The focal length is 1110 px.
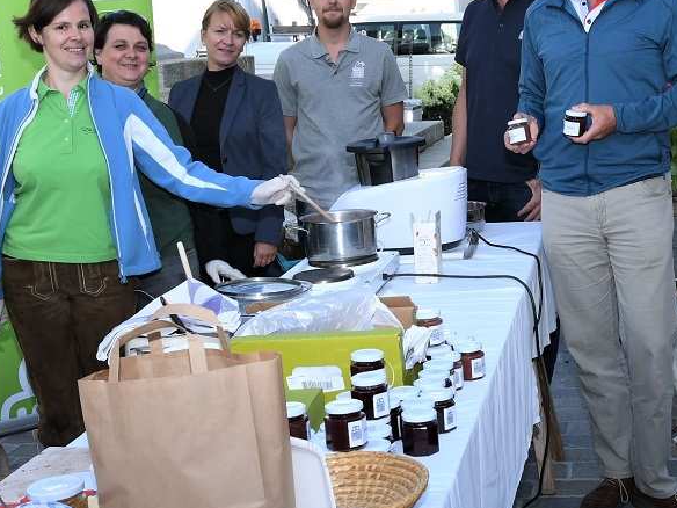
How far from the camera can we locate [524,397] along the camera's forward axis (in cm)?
354

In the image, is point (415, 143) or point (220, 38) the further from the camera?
point (220, 38)

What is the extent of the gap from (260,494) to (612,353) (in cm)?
245

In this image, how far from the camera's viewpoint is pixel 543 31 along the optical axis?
3.92m

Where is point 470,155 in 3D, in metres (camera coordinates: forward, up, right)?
(4.94, 0.44, 0.59)

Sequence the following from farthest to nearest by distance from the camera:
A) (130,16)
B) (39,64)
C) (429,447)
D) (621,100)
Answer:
(39,64) > (130,16) > (621,100) > (429,447)

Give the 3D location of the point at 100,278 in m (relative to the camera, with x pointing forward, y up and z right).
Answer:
(3.95, -0.08, -0.82)

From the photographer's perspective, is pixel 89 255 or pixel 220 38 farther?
pixel 220 38

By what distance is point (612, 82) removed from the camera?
147 inches

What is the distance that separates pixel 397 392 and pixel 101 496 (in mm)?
836

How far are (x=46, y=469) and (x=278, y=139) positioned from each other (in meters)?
2.84

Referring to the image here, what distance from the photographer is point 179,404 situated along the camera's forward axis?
5.76 ft

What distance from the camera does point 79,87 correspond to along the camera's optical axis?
3.90 meters

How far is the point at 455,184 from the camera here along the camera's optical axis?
4.08m

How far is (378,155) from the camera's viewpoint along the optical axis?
428 cm

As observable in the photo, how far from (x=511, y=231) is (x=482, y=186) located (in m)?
0.48

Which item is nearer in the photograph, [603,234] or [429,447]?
[429,447]

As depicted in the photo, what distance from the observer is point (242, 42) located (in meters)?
5.50

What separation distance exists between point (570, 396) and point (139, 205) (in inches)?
104

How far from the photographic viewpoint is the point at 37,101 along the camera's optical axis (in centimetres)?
385

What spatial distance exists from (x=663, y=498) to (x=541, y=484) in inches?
19.8

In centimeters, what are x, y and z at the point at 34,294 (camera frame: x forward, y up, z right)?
(395, -13, -104)

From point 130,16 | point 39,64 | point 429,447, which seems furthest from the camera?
point 39,64
